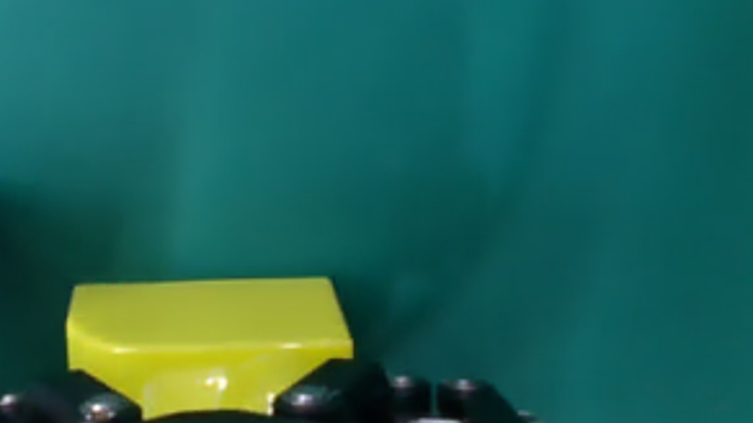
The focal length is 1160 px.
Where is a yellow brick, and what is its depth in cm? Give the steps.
Position in the image: (194, 344)
Opposite edges: (68, 352), (351, 344)
Size in pixels = √((351 - 68)² + (352 - 344)²) = 283 px
True size ≈ 5.4 cm
Distance = focal length × true size / size in pixels = 1160 × 5.4 / 283 = 22.1 cm
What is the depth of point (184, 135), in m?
0.284
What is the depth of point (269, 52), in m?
0.281
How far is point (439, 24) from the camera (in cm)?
28.2
